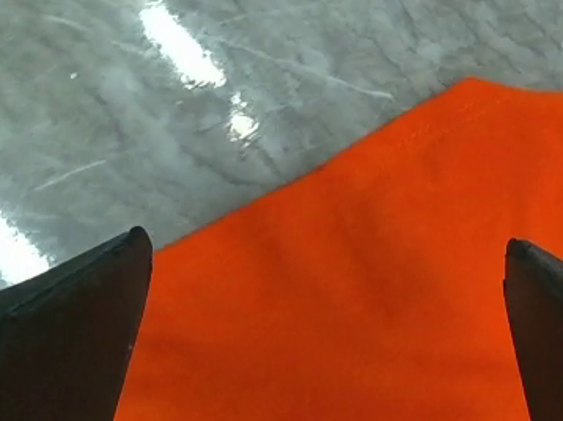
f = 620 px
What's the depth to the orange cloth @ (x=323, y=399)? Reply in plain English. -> Looking through the camera, the orange cloth @ (x=323, y=399) is about 29.1 centimetres away.
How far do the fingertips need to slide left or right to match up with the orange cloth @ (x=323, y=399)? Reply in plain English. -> To be in line with the orange cloth @ (x=323, y=399), the fingertips should slide 0.7 centimetres left.
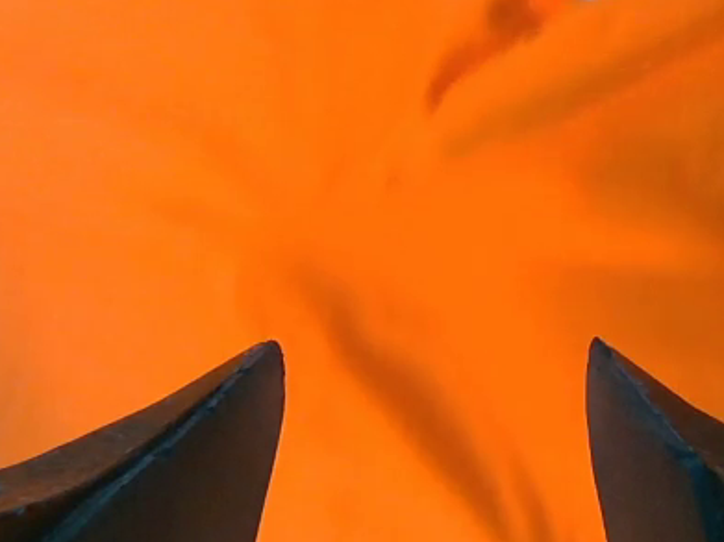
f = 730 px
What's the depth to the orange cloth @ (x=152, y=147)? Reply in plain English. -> Looking through the camera, the orange cloth @ (x=152, y=147) is about 26.4 centimetres away.
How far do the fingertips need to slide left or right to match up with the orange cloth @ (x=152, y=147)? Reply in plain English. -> To be in line with the orange cloth @ (x=152, y=147), the fingertips should slide 10.7 centimetres left.
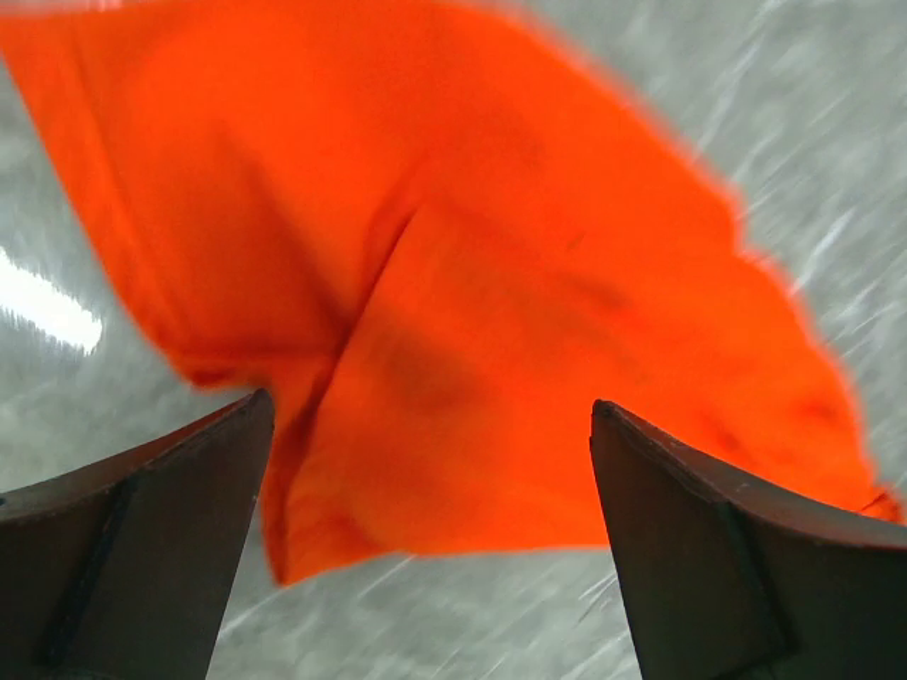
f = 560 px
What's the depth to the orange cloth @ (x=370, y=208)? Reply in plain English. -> Looking through the camera, the orange cloth @ (x=370, y=208) is about 21.8 centimetres away.
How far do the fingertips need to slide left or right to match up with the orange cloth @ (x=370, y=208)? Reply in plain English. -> To be in line with the orange cloth @ (x=370, y=208), the fingertips should slide 2.7 centimetres left.
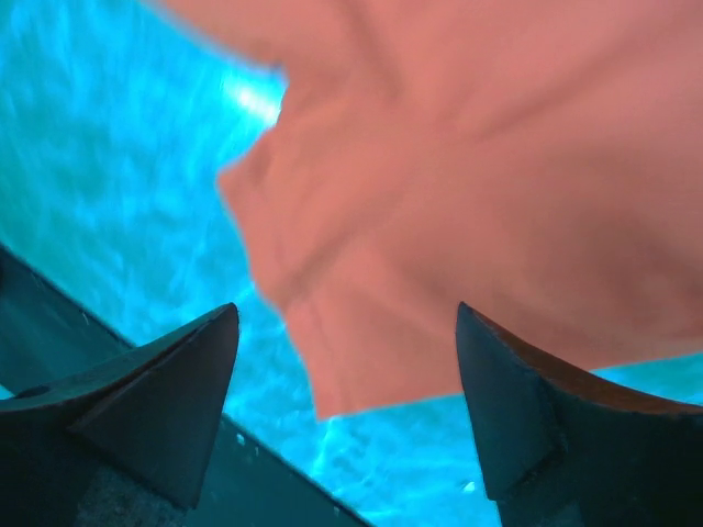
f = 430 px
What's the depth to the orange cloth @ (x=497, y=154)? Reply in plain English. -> Looking through the camera, the orange cloth @ (x=497, y=154) is about 18.4 centimetres away.
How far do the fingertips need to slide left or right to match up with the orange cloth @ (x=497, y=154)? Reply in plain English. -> To be in line with the orange cloth @ (x=497, y=154), the fingertips should slide 6.3 centimetres right.
